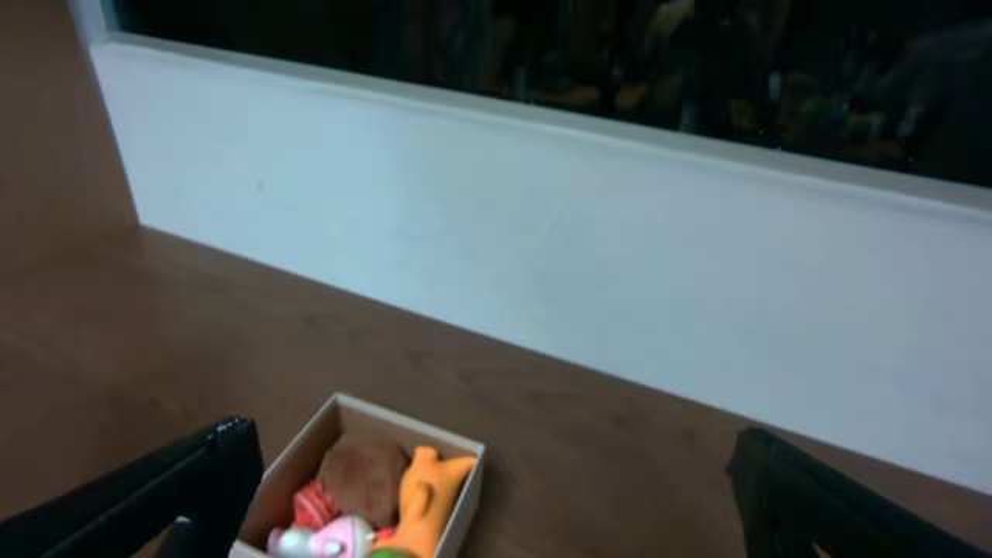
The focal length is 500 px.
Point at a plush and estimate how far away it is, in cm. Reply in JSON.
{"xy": [366, 462], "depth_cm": 52.8}
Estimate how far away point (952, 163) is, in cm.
64.9
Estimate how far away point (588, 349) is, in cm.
79.1
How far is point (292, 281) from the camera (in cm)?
95.3
